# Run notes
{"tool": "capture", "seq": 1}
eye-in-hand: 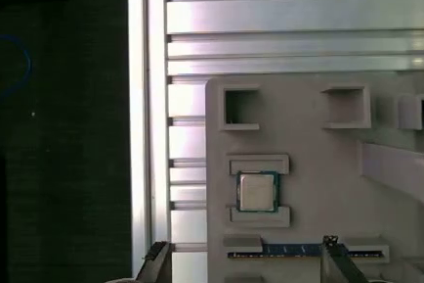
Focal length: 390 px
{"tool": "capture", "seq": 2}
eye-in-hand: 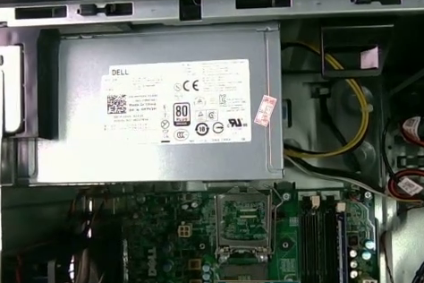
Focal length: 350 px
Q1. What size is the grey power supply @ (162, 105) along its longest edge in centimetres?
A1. 12 cm

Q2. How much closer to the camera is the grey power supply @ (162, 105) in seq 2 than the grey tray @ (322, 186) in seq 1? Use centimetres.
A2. 18 cm

